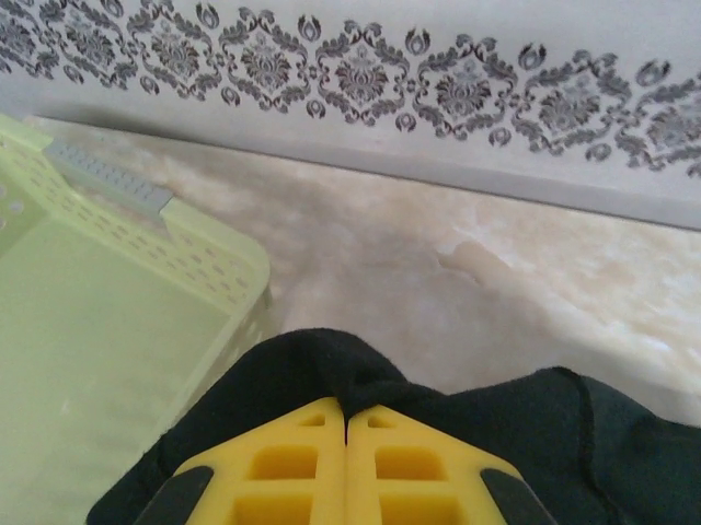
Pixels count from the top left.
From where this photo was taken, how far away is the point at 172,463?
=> about 9.9 cm
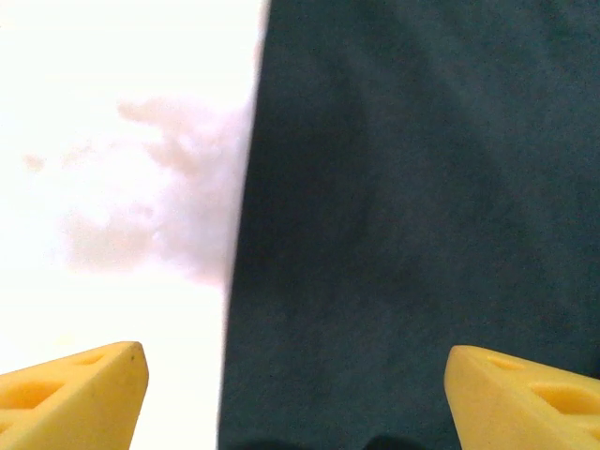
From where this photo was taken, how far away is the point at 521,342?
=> about 19.9 cm
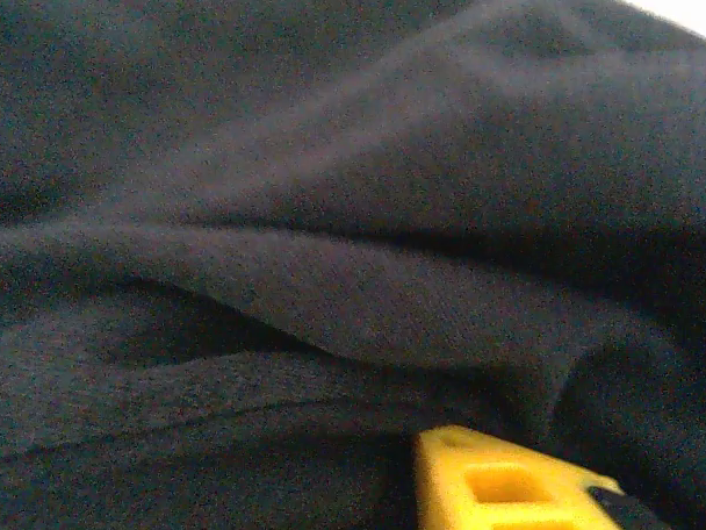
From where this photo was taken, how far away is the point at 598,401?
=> about 7.7 cm
